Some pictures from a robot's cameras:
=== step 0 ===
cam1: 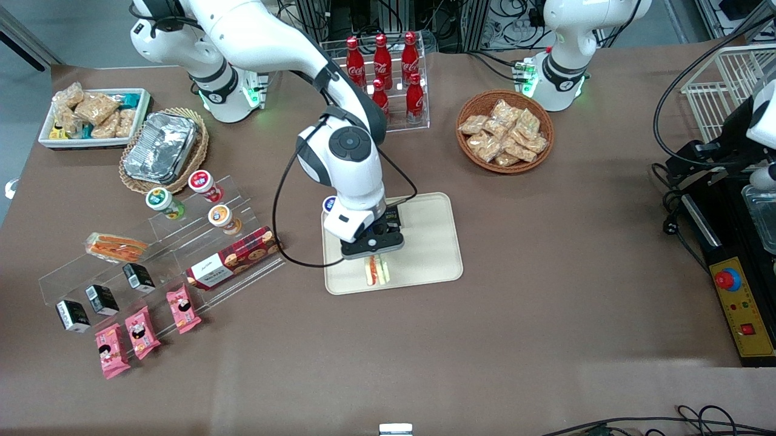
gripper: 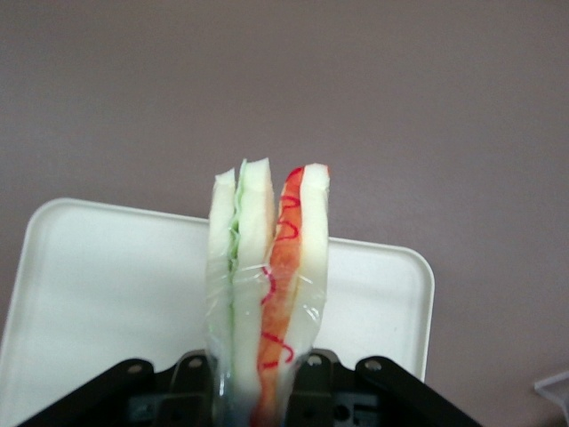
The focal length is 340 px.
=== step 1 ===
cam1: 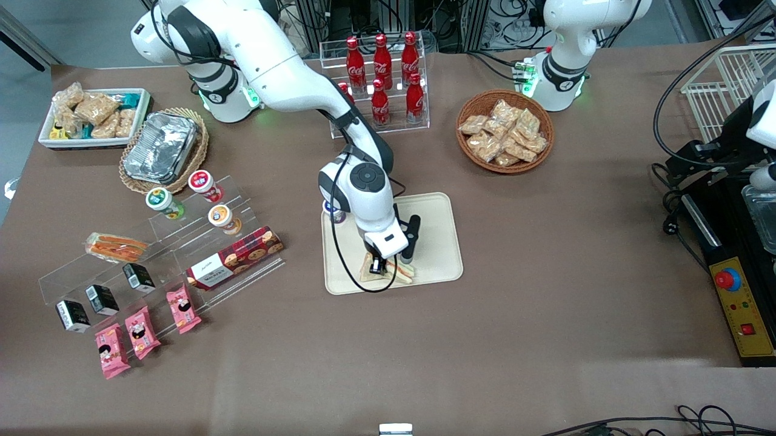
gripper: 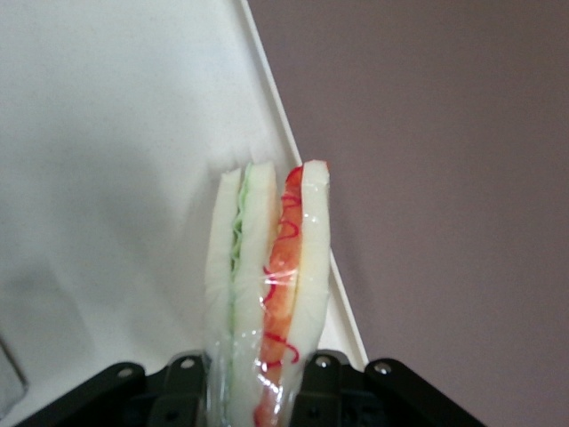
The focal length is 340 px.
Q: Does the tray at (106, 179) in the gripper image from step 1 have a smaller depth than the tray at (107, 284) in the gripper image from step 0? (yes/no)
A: yes
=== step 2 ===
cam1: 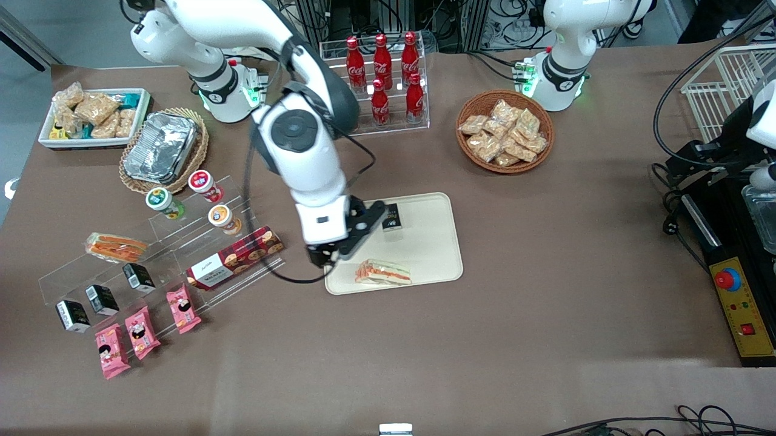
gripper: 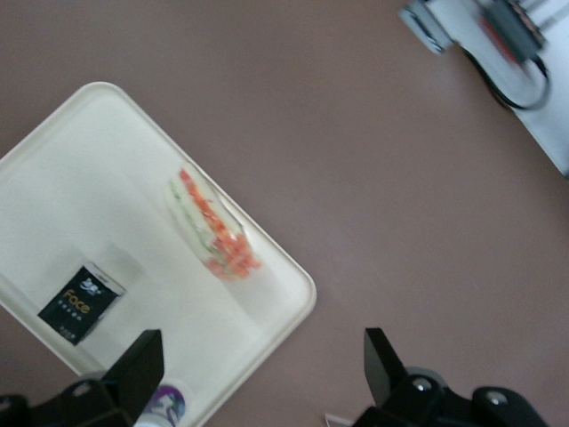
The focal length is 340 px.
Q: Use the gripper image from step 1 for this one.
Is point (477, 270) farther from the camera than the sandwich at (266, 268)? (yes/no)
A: yes
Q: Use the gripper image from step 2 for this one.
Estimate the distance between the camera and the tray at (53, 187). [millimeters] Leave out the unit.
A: 403
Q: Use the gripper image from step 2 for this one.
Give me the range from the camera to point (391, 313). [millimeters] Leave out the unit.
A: 445
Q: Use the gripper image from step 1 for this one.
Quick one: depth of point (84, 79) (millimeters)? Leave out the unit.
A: 172
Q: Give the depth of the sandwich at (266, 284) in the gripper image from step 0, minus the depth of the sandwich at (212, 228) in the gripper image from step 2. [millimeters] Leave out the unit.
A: -252
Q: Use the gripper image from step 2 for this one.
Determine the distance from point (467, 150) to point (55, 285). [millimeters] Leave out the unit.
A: 548
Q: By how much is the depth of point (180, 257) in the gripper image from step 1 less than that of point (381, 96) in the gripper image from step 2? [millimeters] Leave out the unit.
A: 268
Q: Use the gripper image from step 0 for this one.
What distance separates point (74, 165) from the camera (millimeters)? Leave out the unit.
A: 335
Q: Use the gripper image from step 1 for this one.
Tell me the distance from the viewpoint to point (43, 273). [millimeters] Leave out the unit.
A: 169
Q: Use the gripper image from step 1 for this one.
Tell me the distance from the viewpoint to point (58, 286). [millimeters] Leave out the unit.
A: 171
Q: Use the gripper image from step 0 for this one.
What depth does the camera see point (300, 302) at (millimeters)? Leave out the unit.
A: 117
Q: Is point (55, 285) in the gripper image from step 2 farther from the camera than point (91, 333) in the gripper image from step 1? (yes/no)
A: yes
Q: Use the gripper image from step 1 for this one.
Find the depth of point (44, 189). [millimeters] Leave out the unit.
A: 169
